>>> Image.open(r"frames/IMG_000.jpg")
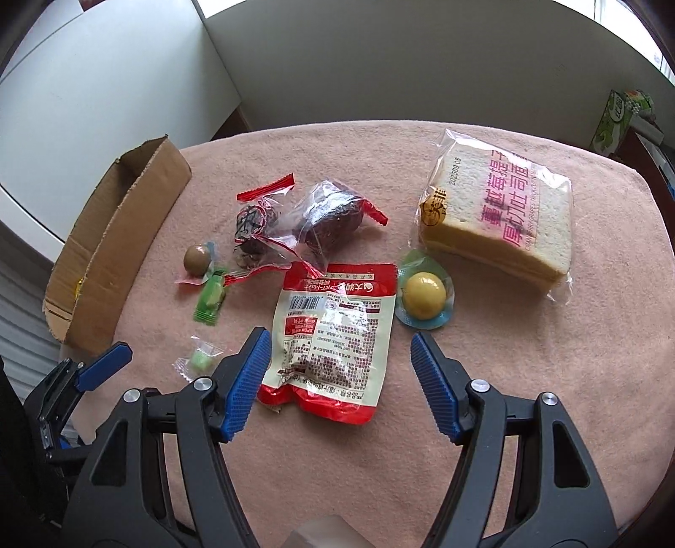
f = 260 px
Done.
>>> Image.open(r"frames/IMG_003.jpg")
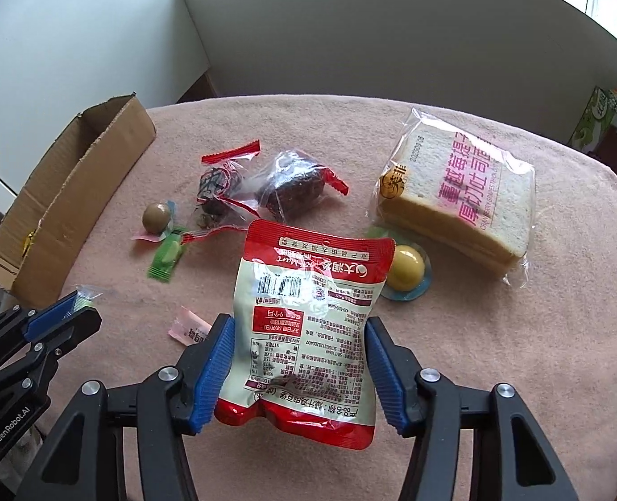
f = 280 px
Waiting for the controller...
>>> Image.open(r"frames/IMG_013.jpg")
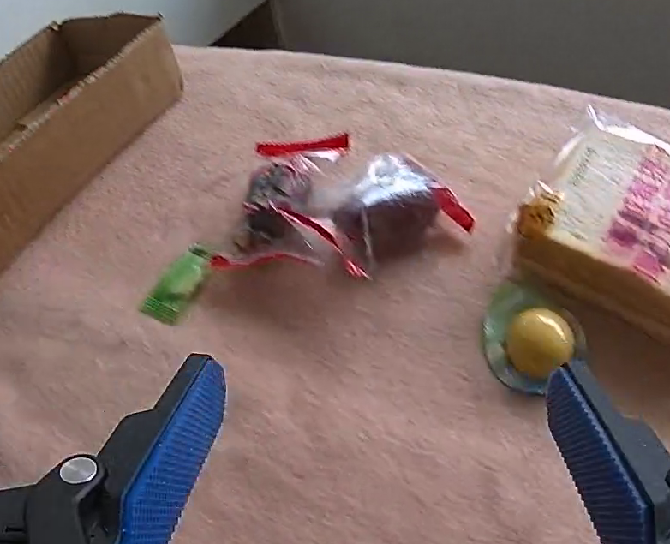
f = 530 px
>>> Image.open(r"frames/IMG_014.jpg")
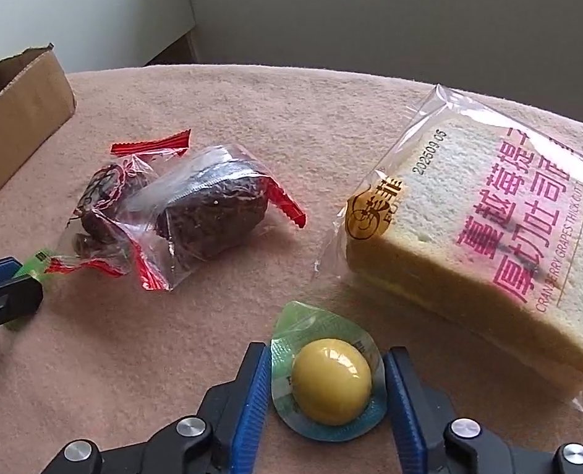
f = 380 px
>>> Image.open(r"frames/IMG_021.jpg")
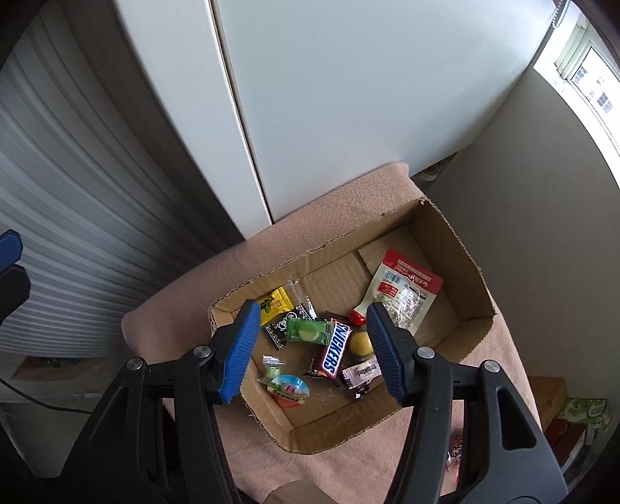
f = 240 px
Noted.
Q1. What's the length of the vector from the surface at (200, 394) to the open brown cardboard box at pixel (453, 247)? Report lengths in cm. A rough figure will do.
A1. 25 centimetres

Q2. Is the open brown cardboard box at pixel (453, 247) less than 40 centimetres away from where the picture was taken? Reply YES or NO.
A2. YES

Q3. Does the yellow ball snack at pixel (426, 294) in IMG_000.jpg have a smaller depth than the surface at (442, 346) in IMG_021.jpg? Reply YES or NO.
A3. YES

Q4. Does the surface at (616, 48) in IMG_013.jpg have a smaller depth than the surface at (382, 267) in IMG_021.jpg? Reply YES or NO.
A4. NO

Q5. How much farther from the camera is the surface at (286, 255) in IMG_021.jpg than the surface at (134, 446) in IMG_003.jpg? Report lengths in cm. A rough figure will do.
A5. 15 centimetres

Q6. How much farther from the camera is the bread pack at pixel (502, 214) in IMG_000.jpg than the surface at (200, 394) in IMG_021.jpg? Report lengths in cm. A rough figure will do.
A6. 7 centimetres

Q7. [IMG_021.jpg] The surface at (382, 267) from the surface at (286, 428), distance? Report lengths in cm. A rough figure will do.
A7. 21 centimetres

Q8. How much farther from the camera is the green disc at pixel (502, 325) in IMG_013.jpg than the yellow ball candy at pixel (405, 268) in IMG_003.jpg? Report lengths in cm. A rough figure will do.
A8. 6 centimetres

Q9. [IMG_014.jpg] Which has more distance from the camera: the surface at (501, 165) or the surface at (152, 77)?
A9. The surface at (152, 77)

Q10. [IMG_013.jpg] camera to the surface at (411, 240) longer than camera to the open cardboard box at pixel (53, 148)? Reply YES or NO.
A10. NO

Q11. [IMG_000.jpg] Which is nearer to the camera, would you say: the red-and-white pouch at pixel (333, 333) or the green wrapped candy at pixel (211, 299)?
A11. The red-and-white pouch

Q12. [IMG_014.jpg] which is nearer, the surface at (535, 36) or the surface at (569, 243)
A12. The surface at (569, 243)

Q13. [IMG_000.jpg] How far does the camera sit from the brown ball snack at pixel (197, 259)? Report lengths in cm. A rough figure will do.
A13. 19 centimetres

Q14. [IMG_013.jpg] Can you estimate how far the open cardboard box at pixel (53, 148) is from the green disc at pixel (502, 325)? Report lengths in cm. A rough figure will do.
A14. 27 centimetres

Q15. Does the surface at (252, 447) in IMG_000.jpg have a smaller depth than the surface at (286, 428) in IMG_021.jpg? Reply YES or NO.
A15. YES

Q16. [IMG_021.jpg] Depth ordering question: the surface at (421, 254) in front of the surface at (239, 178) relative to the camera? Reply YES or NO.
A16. NO

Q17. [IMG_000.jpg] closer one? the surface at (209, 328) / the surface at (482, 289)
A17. The surface at (482, 289)

